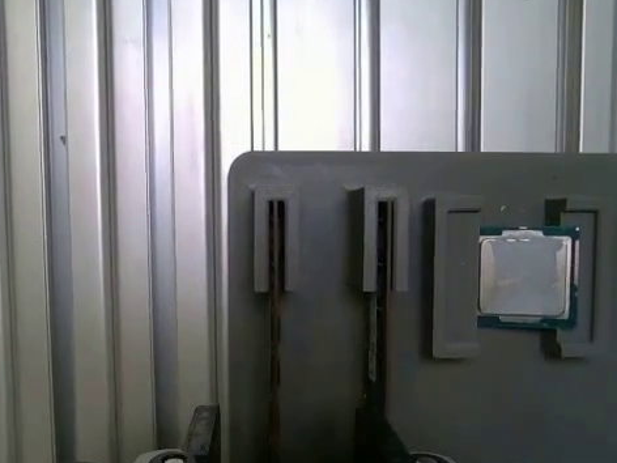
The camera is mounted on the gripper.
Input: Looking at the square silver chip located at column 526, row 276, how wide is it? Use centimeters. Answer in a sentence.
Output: The estimated width of the square silver chip located at column 526, row 276 is 3.2 cm.
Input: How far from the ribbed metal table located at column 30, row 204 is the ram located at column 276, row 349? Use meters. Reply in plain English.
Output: Straight-line distance, the ram located at column 276, row 349 to the ribbed metal table located at column 30, row 204: 0.106 m.
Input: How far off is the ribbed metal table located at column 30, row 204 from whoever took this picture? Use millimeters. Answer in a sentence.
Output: The ribbed metal table located at column 30, row 204 lies at roughly 193 mm from the camera.
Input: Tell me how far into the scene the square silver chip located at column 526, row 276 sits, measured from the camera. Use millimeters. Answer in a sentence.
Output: The square silver chip located at column 526, row 276 sits 184 mm from the camera.
